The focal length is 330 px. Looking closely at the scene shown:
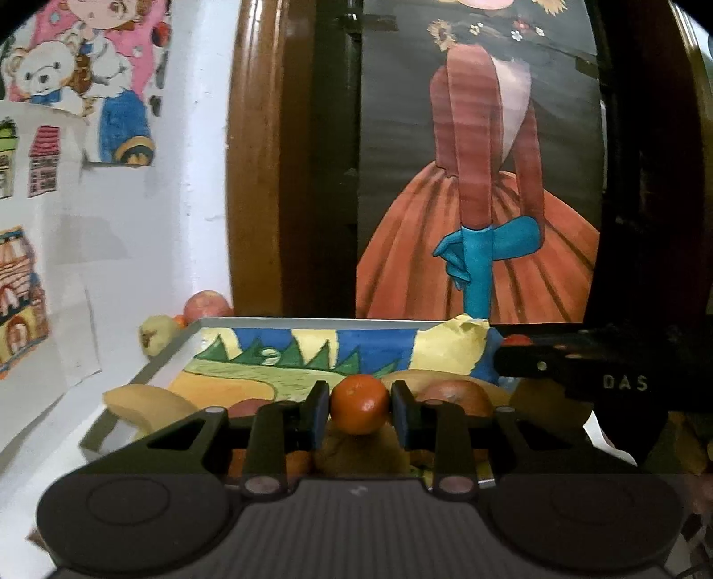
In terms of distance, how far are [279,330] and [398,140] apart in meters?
0.453

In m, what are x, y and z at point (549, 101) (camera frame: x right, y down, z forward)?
(0.436, -0.478, 0.552)

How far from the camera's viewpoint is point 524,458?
63 millimetres

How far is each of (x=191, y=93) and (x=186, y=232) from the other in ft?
0.725

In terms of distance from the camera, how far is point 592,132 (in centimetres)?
57.0

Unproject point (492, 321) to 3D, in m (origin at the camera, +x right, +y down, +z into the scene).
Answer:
(0.307, 0.028, 0.724)

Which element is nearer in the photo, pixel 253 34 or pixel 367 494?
pixel 367 494

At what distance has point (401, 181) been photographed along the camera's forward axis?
626 millimetres

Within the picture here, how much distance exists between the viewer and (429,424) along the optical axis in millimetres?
107

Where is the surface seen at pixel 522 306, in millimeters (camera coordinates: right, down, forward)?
(383, -8, 713)

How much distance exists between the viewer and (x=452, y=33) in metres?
0.508

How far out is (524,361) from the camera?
0.165 meters

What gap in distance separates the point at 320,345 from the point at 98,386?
0.869 ft

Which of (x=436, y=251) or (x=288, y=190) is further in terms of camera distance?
(x=436, y=251)

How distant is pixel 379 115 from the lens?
0.579m

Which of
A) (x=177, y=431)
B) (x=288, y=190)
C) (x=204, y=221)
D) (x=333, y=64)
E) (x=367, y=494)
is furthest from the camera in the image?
(x=333, y=64)

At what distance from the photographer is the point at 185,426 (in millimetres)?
82

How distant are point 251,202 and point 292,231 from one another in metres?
0.101

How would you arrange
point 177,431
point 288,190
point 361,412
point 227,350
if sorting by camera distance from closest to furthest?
1. point 177,431
2. point 361,412
3. point 227,350
4. point 288,190

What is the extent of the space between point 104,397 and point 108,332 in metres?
0.122

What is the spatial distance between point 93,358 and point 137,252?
0.140m

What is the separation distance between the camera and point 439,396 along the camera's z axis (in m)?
0.206
